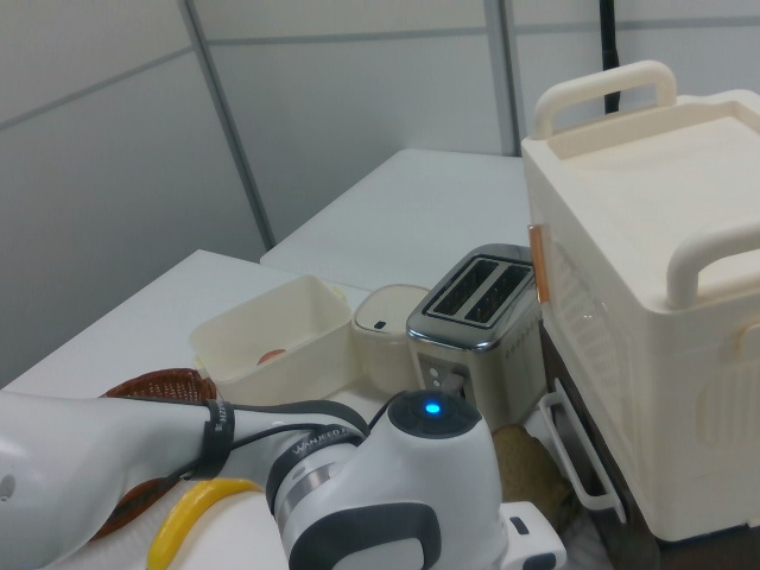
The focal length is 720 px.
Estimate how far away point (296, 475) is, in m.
0.560
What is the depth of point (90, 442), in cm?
45.6
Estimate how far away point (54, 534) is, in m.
0.433
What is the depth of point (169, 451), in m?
0.560
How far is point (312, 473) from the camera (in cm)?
55.2
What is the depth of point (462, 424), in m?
0.530
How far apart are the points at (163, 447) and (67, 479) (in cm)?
12.1
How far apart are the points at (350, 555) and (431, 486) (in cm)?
7.5
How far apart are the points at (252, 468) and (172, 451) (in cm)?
7.5
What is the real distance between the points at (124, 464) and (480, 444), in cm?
25.1
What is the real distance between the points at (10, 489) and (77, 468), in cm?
3.9
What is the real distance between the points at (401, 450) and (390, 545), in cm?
6.6
